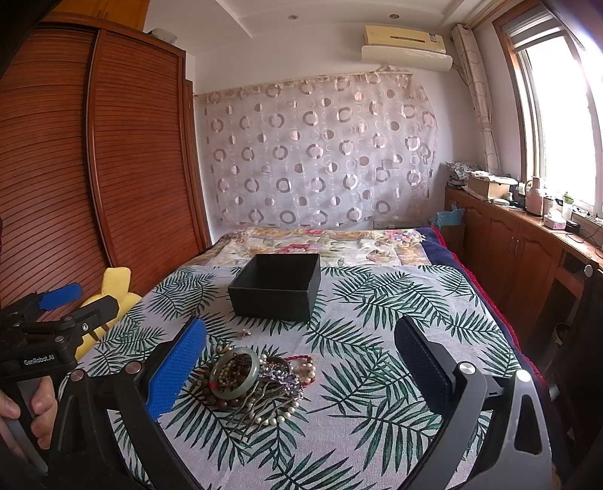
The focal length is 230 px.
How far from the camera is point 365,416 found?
0.617 feet

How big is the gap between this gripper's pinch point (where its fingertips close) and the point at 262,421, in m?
0.152

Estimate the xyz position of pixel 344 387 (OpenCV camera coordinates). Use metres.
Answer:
(0.049, 0.149, 0.228)

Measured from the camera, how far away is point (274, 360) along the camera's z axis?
10.17 inches

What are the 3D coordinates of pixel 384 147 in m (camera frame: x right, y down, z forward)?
(0.774, -0.973, 1.868)

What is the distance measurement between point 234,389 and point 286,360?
0.235 ft

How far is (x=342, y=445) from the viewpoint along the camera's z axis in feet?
0.527

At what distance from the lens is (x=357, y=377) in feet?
0.777

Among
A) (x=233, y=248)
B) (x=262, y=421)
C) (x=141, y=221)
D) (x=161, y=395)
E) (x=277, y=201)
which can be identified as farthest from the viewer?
(x=277, y=201)

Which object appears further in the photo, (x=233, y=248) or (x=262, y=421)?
(x=233, y=248)

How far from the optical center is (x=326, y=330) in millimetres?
320

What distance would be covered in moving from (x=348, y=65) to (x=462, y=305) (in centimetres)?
226.7

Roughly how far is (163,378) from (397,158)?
88.41 inches

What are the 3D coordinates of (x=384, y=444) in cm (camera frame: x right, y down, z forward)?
(8.0, 18.0, 15.3)

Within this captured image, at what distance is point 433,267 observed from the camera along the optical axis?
44.1 centimetres

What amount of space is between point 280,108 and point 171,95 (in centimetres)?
113.8

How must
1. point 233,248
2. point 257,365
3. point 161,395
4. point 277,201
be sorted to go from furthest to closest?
point 277,201 → point 233,248 → point 257,365 → point 161,395

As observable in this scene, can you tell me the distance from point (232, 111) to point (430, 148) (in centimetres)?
195.6

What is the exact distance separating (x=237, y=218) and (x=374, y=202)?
1.412 meters

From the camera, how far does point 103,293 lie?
0.505 metres

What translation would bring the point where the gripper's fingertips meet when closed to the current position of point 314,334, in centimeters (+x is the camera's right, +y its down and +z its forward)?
(1.8, 7.7, 18.7)

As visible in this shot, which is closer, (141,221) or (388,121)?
(141,221)

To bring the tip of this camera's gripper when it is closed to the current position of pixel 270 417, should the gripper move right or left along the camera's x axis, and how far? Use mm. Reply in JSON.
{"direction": "left", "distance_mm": 33}

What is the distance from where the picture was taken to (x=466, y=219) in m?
1.534

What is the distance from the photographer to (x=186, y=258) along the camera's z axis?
132.2 centimetres

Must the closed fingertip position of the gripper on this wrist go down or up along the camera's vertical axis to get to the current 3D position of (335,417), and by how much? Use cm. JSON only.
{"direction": "down", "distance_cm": 13.0}
